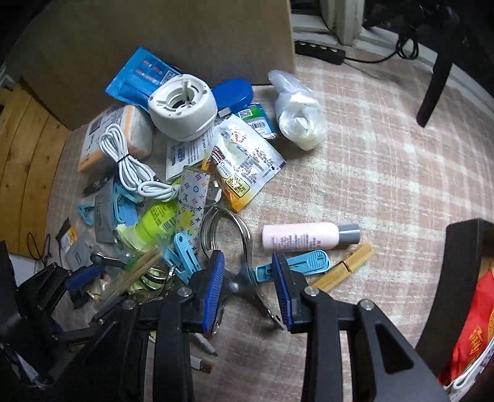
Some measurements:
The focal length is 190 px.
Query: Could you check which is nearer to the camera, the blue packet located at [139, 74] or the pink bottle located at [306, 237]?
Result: the pink bottle
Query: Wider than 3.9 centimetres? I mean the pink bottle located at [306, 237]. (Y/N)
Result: N
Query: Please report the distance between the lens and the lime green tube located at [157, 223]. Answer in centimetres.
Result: 14.7 centimetres
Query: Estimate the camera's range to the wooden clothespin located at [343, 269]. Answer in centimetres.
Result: 11.6 centimetres
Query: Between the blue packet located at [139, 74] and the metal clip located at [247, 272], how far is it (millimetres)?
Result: 230 millimetres
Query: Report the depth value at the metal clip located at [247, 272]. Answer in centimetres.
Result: 14.1 centimetres
